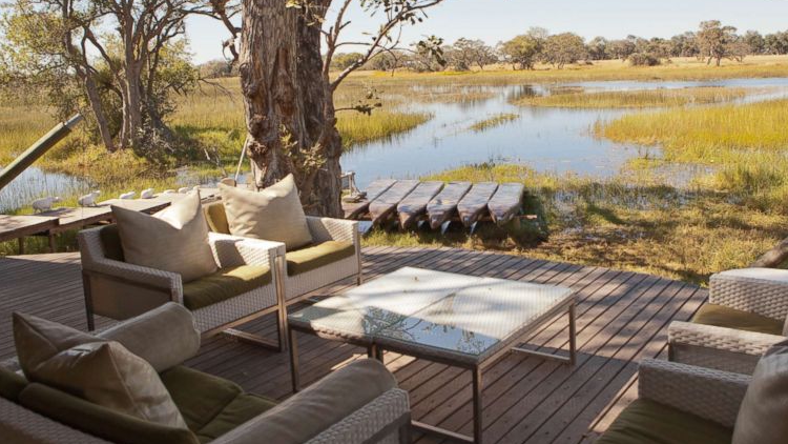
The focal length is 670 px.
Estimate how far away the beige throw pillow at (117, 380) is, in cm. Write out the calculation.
Edges: (31, 370), (187, 429)
Real size ≈ 37.9 cm
Size in the image = √((187 - 31)² + (429 - 370)²) = 167 px
Depth = focal length · real size / size in the image = 670 · 37.9 / 167 = 152.1 cm
